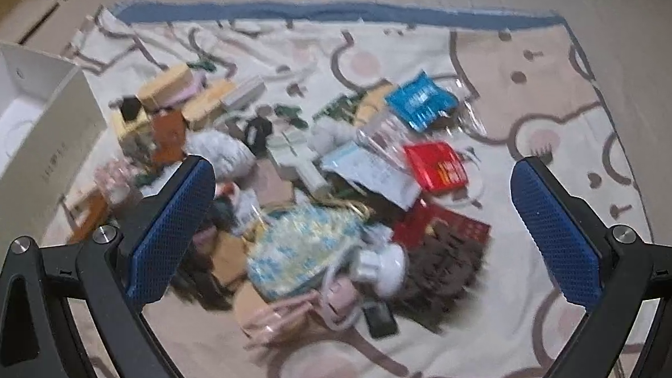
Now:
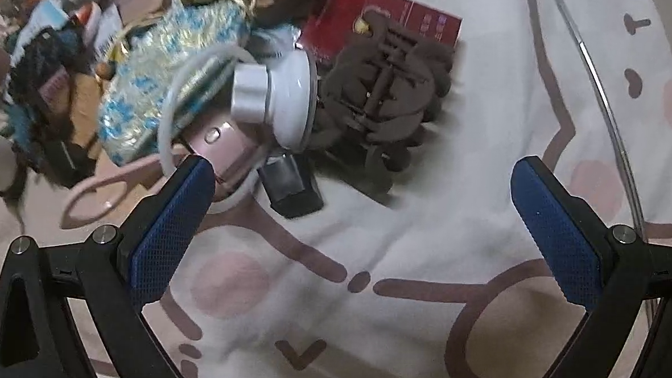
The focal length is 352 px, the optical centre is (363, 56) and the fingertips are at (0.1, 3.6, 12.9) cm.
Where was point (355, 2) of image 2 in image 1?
[426, 215]
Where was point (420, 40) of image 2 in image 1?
[466, 240]
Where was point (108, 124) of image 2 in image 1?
[260, 272]
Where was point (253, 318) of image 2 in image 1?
out of view
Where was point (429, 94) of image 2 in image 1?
[469, 270]
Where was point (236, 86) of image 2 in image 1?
[362, 263]
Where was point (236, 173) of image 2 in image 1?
[348, 310]
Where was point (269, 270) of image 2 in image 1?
[359, 368]
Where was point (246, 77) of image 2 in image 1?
[366, 258]
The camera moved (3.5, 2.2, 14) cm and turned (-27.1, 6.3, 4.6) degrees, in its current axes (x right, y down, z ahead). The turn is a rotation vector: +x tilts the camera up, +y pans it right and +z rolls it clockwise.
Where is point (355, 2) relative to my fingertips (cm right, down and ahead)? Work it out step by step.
Same point in image 1: (426, 215)
Lens distortion: too large to triangulate
Depth by eye ≈ 21.4 cm
Right of the camera = (x - centre x) * depth / focal length = (355 - 363) * 21.4 / 352 = -0.5 cm
Down from the camera = (y - centre y) * depth / focal length = (2 - 56) * 21.4 / 352 = -3.3 cm
Offset = (right, down, depth) - fingertips = (-0.5, -3.3, 21.4) - (0.1, 3.6, 12.9) = (-0.6, -6.9, 8.5) cm
Would the fingertips close on that exact spot? no
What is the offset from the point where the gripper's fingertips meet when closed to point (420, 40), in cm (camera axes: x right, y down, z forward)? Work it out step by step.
Same point in image 1: (466, 240)
Lens distortion: too large to triangulate
Depth by eye ≈ 17.4 cm
Right of the camera = (x - centre x) * depth / focal length = (420 - 363) * 17.4 / 352 = 2.8 cm
Down from the camera = (y - centre y) * depth / focal length = (40 - 56) * 17.4 / 352 = -0.8 cm
Offset = (right, down, depth) - fingertips = (2.8, -0.8, 17.4) - (0.1, 3.6, 12.9) = (2.7, -4.4, 4.5) cm
Would the fingertips close on that exact spot? no
